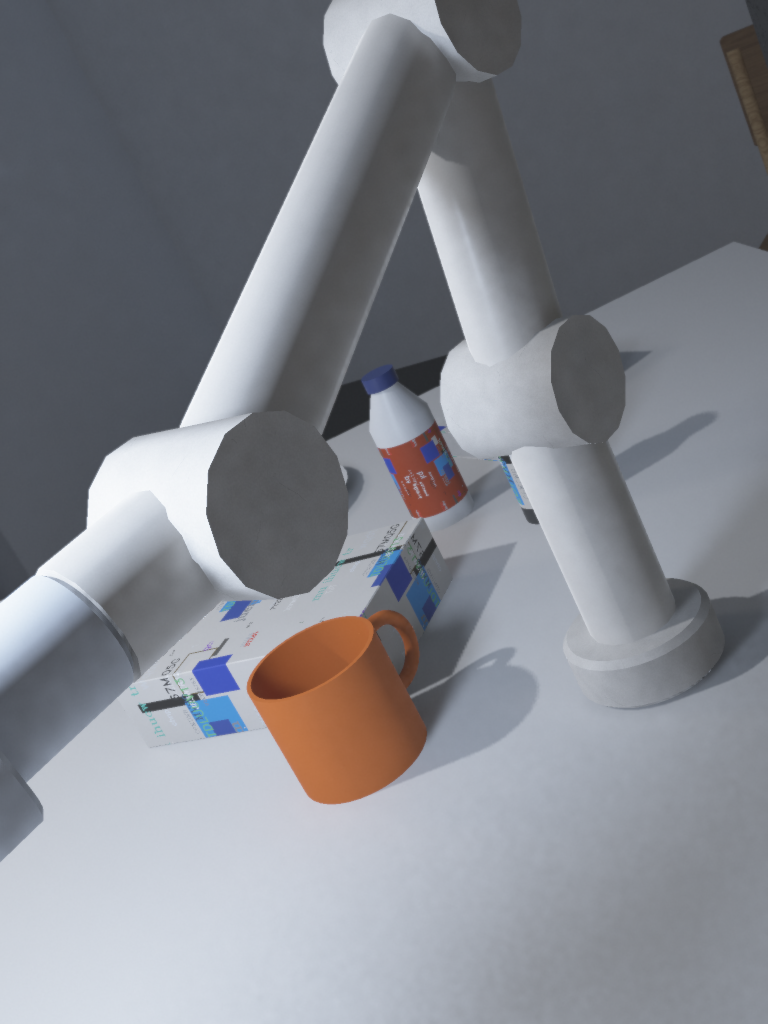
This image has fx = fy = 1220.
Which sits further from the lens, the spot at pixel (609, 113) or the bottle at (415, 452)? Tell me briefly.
the spot at pixel (609, 113)
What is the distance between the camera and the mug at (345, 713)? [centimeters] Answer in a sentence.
The depth is 74.5 centimetres.
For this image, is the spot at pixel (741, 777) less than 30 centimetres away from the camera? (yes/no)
No
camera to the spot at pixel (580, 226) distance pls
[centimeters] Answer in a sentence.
I'd say 410.3 centimetres.
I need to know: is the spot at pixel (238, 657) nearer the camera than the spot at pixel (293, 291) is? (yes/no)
No
